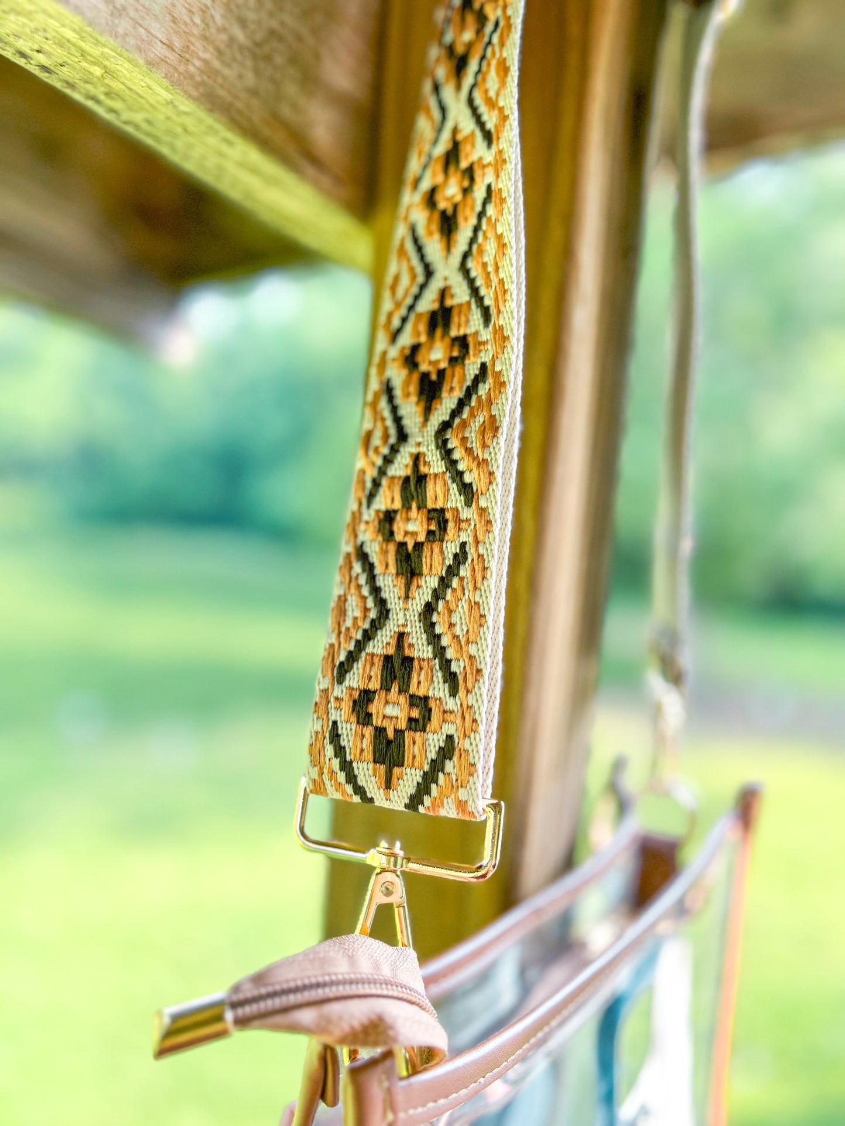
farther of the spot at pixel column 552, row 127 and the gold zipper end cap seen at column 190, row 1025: the spot at pixel column 552, row 127
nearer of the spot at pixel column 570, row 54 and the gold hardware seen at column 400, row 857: the gold hardware seen at column 400, row 857
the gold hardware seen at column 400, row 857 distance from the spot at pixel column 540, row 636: 0.141 m
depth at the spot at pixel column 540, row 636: 0.444 m
